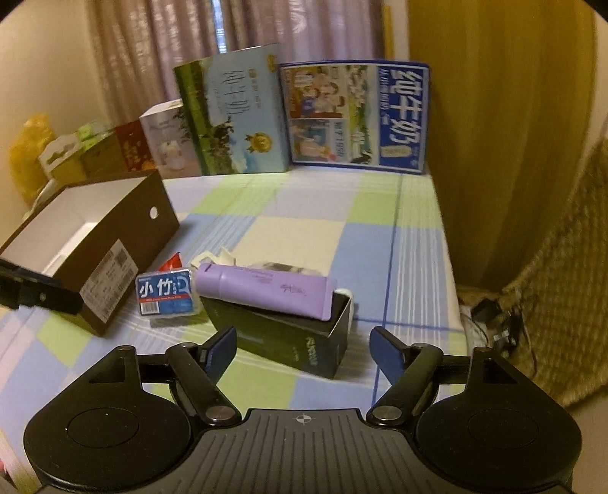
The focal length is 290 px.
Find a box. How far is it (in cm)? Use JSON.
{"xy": [231, 93], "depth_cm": 47.0}
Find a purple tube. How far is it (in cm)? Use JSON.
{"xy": [298, 294], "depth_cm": 22.0}
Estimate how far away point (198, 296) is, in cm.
31.8
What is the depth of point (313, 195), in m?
0.50
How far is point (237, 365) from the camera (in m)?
0.28
